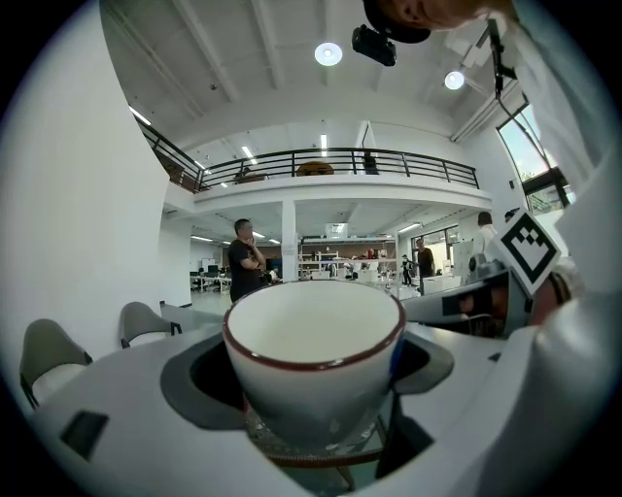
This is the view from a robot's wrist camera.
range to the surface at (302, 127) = 161 in
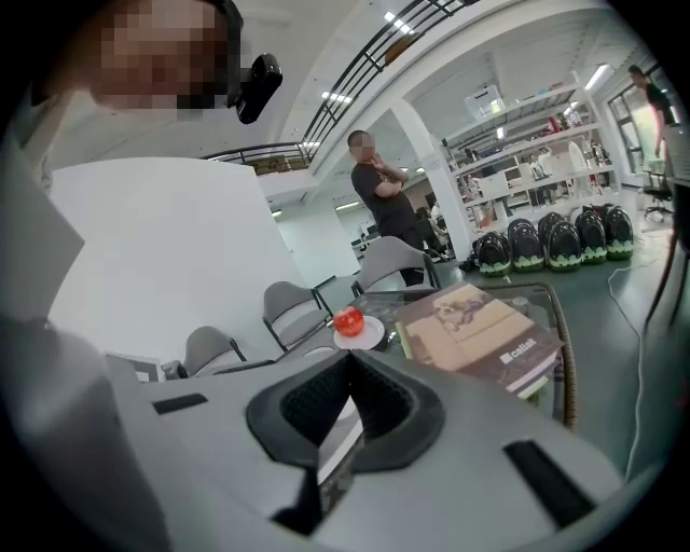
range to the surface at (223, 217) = 47 in
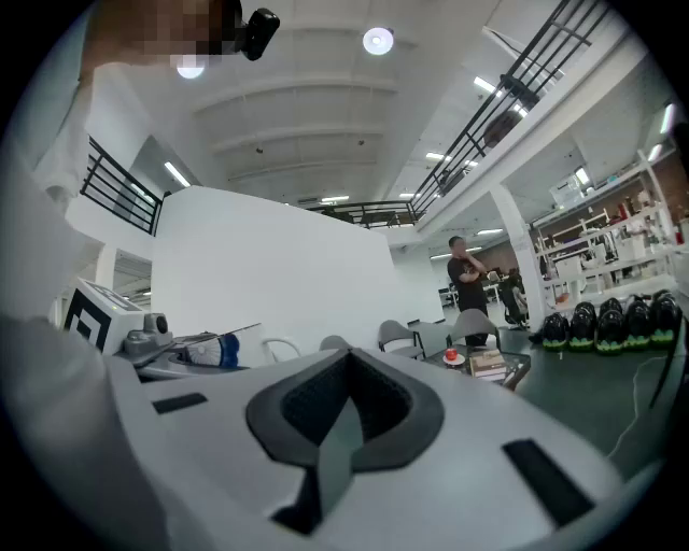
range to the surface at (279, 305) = 72 in
